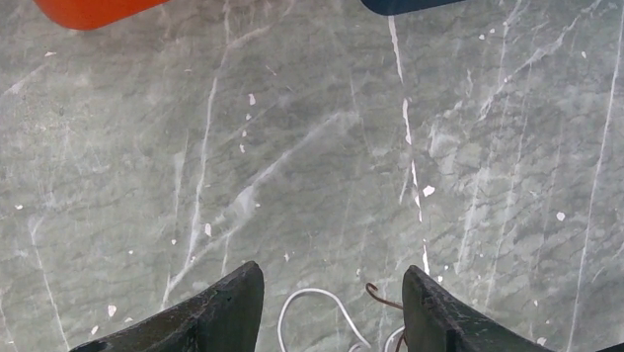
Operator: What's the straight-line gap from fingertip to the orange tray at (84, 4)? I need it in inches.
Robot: 7.5 in.
